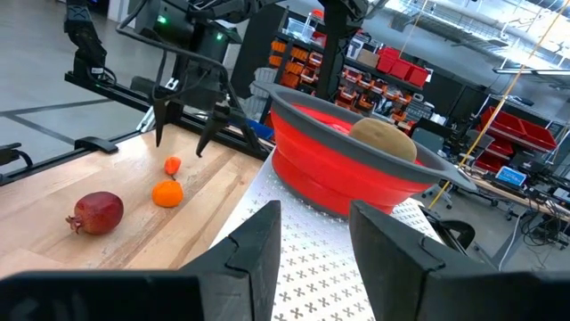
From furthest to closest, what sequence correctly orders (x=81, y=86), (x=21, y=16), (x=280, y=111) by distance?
(x=21, y=16), (x=81, y=86), (x=280, y=111)

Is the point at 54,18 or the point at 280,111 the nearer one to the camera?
the point at 280,111

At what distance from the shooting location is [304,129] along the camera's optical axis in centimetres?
22.9

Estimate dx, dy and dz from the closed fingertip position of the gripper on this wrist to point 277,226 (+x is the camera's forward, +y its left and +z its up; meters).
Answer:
(-0.020, 0.013, -0.001)

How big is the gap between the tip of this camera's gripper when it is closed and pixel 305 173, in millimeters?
142

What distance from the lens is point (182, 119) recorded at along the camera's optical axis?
2.341 feet

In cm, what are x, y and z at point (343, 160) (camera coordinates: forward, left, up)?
(22.1, -4.3, 0.2)

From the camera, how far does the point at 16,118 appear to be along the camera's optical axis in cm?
200.6

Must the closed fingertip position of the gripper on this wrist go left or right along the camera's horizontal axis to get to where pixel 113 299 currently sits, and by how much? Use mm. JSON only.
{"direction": "left", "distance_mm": 32}

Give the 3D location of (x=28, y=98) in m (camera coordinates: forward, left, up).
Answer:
(2.295, 2.063, 0.518)

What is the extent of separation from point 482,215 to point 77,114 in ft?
15.500

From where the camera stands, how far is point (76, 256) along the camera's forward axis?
11.39 inches

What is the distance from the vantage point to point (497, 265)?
2527 mm

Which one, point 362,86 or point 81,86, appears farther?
point 362,86

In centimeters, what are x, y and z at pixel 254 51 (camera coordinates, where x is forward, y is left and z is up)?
(364.9, 40.8, 141.3)

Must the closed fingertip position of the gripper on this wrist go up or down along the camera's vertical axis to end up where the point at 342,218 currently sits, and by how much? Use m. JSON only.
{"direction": "down", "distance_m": 0.032}

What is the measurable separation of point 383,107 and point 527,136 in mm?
2313

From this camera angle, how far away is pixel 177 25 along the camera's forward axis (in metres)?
0.403

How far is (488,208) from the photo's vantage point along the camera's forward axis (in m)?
4.277

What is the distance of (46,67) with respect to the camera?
3012mm

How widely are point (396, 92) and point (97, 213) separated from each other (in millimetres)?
2186

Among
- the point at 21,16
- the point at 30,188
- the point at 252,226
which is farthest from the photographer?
the point at 21,16

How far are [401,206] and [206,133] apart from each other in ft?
1.070

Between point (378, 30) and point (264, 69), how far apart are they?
271.8 centimetres

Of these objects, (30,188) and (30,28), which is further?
(30,28)

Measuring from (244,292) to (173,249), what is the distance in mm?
326

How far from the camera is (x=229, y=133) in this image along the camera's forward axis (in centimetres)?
73.4
